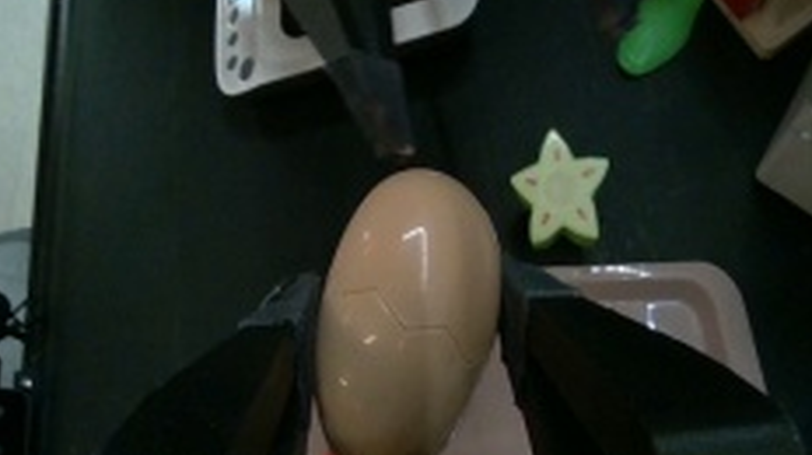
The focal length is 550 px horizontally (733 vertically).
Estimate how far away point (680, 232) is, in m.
0.284
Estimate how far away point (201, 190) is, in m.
0.377
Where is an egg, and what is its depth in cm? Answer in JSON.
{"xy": [418, 316], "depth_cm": 11.3}
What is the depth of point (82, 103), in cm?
43.7
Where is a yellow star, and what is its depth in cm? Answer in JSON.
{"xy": [561, 187], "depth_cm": 27.9}
